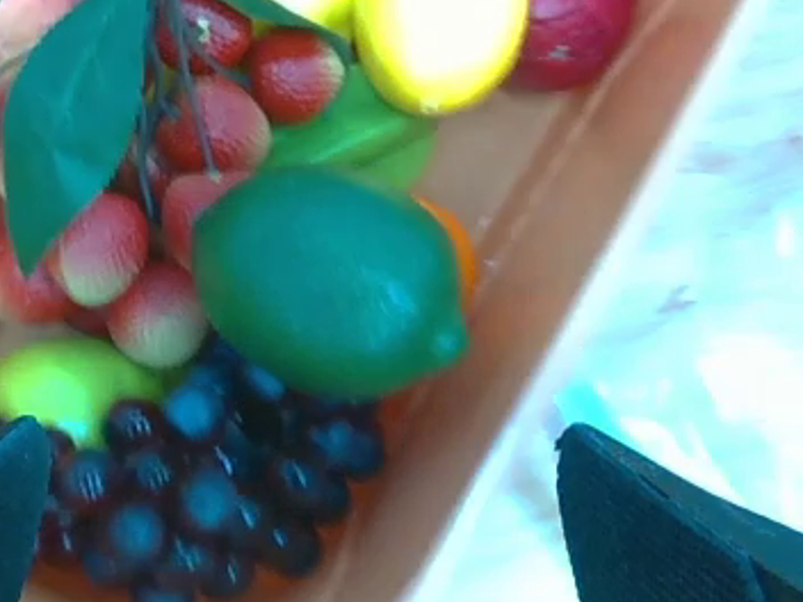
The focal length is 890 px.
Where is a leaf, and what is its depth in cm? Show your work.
Pixel: (71, 108)
Edge pixels: (10, 93), (131, 135)
Apparent size = √((131 - 10)² + (135 - 93)²) = 128 px
Real size ≈ 3.5 cm
Distance from the camera = focal length × real size / apparent size = 890 × 3.5 / 128 = 24.3 cm
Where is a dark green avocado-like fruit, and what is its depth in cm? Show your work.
Pixel: (325, 272)
Edge pixels: (197, 282), (457, 282)
Apparent size = 457 - 197 = 260 px
Real size ≈ 7.6 cm
Distance from the camera = focal length × real size / apparent size = 890 × 7.6 / 260 = 26.0 cm
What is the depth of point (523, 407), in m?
0.234
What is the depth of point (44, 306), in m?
0.305
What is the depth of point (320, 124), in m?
0.341
